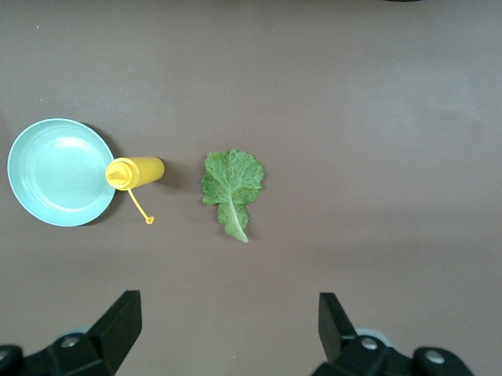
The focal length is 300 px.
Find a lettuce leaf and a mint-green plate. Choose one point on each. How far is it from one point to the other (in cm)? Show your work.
Lettuce leaf: pixel (234, 175), depth ≈ 55.9 cm
Mint-green plate: pixel (60, 158), depth ≈ 56.6 cm
Difference in the image plane ≈ 33.0 cm
Depth difference = 56.6 - 55.9 = 0.7 cm
Distance = √(difference in the image plane² + depth difference²) = √(33.0² + 0.7²) = 33.0 cm
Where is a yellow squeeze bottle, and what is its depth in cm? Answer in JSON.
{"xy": [126, 174], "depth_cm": 42.4}
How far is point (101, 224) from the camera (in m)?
0.590
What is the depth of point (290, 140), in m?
0.566
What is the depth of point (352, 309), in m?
0.614
